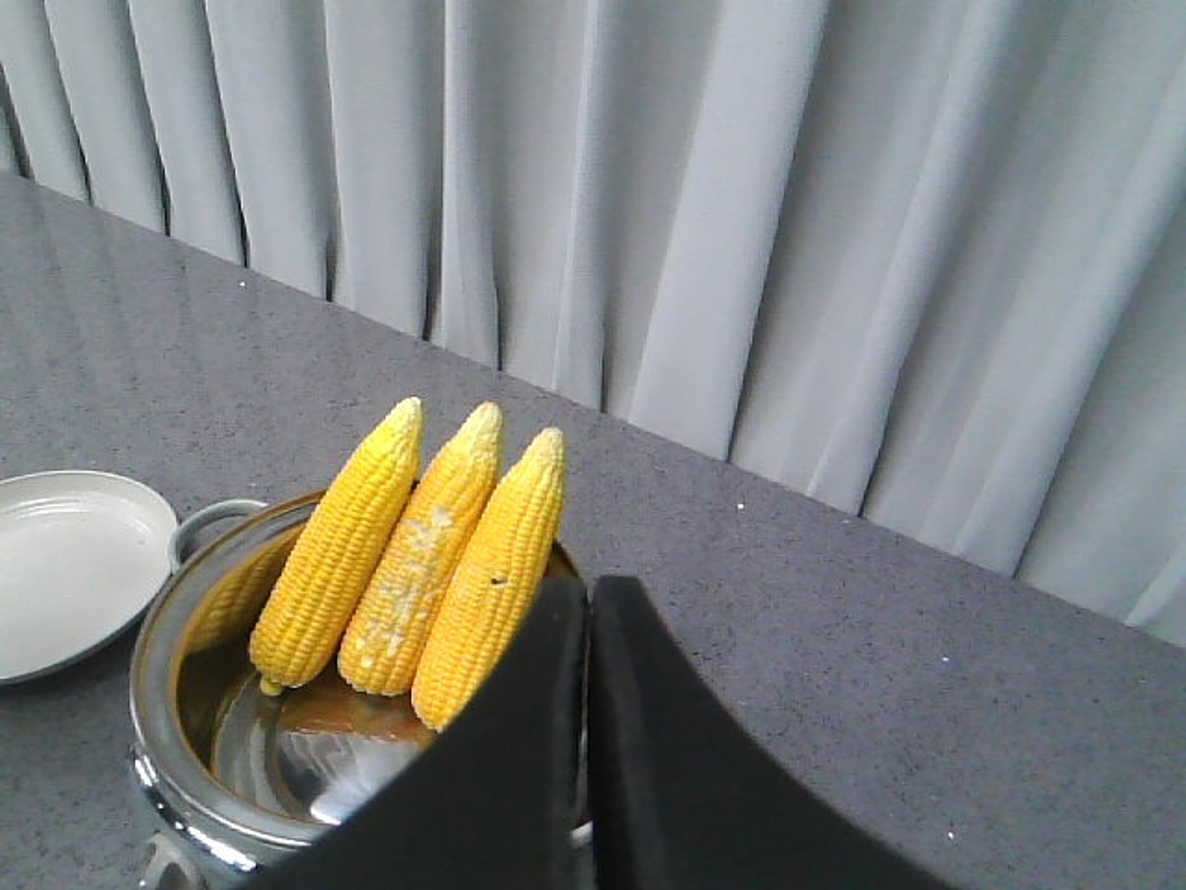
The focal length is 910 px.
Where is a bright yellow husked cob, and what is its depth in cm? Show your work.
Location: (504, 560)
Endpoints: (430, 727), (561, 436)
Size in pixels = √((561 − 430)² + (727 − 436)²) = 319 px
Physical size ≈ 17.8 cm
Distance = focal length × physical size / size in pixels = 910 × 17.8 / 319 = 50.8 cm
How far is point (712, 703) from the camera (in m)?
0.084
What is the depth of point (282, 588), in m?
0.529
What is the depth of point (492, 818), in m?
0.064
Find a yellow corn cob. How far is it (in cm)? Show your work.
Location: (384, 638)
Endpoints: (364, 691), (485, 404)
Size in pixels = √((485 − 364)² + (691 − 404)²) = 311 px
Physical size ≈ 17.9 cm
Distance = focal length × physical size / size in pixels = 910 × 17.9 / 311 = 52.4 cm
